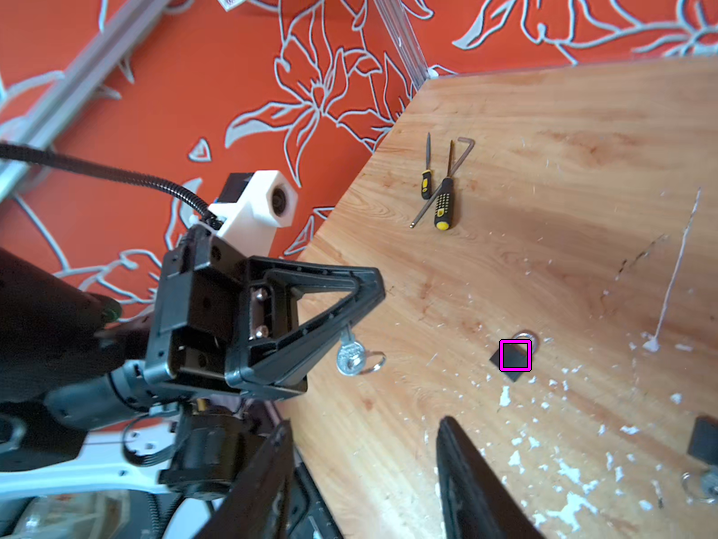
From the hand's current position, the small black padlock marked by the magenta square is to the right.
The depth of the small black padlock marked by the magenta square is 0.332 metres.
